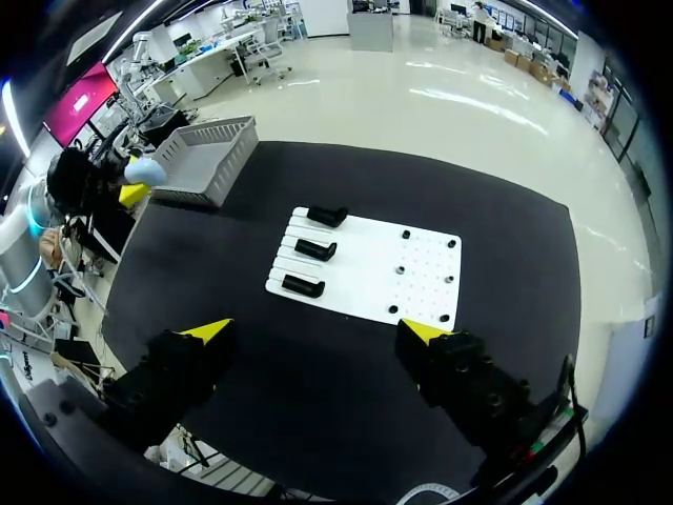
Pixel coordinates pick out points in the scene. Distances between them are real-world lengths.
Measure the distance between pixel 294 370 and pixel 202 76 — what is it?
4.065 m

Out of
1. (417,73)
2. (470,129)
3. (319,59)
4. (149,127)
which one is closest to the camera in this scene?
(470,129)

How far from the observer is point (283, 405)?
26.3cm

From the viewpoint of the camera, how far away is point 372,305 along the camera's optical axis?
305 mm

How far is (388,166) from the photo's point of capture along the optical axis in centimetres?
41.1

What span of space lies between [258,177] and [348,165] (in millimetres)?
194

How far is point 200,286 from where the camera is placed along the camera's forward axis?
366mm

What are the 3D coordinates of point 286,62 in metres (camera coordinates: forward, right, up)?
(2.694, -0.610, 2.997)

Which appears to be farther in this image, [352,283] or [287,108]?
[287,108]

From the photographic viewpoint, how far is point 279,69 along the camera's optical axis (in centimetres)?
245.6

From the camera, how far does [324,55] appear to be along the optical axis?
263.0 cm

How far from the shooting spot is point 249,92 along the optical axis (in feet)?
7.689

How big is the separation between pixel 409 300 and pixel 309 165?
0.323 m

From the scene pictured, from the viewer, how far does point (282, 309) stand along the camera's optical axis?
1.071ft

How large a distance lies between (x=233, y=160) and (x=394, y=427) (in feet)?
1.893

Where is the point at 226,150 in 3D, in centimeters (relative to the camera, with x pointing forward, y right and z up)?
(39.6, -19.9, 19.3)

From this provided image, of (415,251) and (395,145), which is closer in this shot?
(415,251)

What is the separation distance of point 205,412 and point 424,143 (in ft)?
5.946

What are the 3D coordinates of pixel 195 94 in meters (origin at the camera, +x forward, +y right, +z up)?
(2.621, -2.161, 2.544)

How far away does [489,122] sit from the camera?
1.406 metres

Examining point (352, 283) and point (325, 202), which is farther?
point (325, 202)

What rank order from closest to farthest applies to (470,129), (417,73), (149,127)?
(470,129) → (149,127) → (417,73)

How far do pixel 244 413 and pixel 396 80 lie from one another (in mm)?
2874
